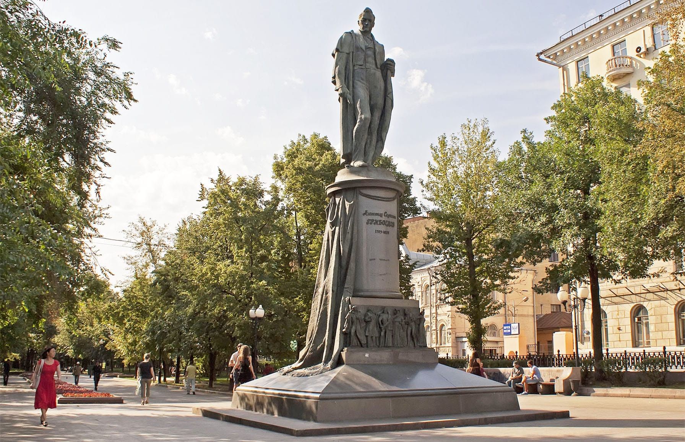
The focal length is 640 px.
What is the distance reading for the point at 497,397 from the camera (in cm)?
1091

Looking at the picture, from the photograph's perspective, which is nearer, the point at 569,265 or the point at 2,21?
the point at 2,21

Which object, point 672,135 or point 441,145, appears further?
point 441,145

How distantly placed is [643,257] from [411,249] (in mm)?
47419

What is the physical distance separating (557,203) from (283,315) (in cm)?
1345

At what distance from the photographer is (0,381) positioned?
160 feet

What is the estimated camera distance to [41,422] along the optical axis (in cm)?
1198

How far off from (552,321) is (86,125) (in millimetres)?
54972

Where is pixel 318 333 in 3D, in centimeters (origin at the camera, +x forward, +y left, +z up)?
(1211, 46, -212)

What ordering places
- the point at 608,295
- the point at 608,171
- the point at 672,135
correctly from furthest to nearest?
the point at 608,295 > the point at 608,171 > the point at 672,135

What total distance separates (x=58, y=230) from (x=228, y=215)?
1448cm

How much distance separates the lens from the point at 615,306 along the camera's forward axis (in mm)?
38812

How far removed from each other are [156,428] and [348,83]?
765 cm

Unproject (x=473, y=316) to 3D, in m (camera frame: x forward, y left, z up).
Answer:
(31.34, -6.41, -4.69)

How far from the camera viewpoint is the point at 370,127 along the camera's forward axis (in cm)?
1363

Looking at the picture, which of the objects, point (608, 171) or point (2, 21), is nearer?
point (2, 21)

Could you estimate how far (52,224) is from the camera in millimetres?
19156

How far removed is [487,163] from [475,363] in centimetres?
1775

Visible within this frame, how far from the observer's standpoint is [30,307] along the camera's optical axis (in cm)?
1636

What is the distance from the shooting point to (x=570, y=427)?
9.39 m

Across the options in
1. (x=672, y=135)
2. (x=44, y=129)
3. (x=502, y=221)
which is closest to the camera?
(x=44, y=129)

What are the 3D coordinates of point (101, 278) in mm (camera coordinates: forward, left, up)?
(31734, 11937, -2854)

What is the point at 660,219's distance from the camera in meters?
23.3
